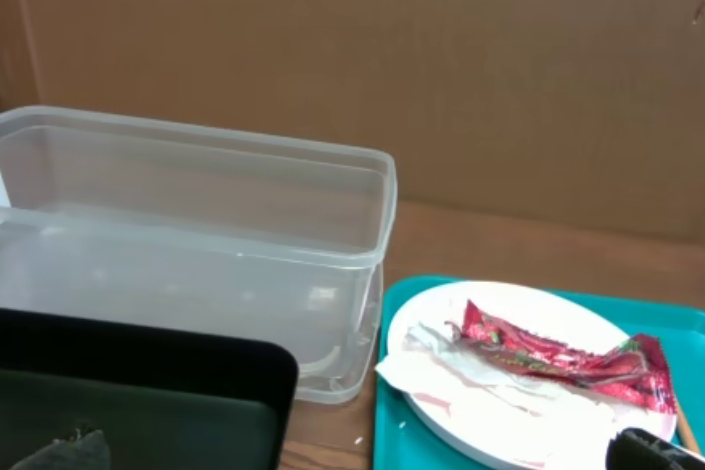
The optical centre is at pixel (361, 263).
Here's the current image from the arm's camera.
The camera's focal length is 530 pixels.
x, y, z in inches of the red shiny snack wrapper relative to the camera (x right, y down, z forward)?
(6.1, 2.5, 12.0)
